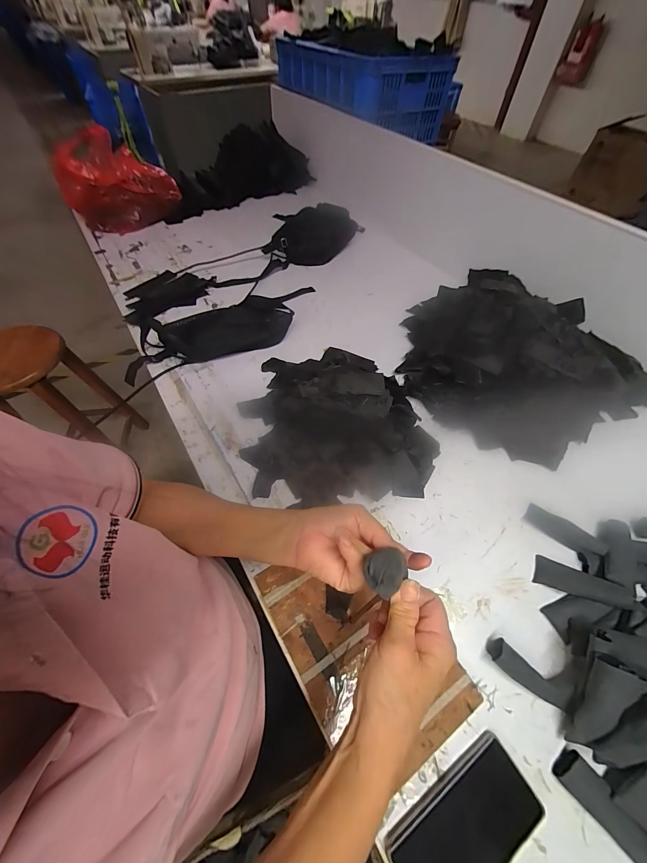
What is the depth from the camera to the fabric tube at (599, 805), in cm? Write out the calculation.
Edge pixels: (556, 758), (646, 857)
True span parallel to the image plane ≈ 14.0 cm
Span in the image = √((646 − 556)² + (857 − 758)²) = 134 px
Focal length ≈ 310 px
Distance from the camera = focal length × true span / span in the image = 310 × 14.0 / 134 = 32.4 cm
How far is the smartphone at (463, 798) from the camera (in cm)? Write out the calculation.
Edge pixels: (502, 746), (390, 862)
True span parallel to the image plane ≈ 16.4 cm
Span in the image = √((502 − 390)² + (862 − 746)²) = 161 px
Distance from the camera = focal length × true span / span in the image = 310 × 16.4 / 161 = 31.6 cm
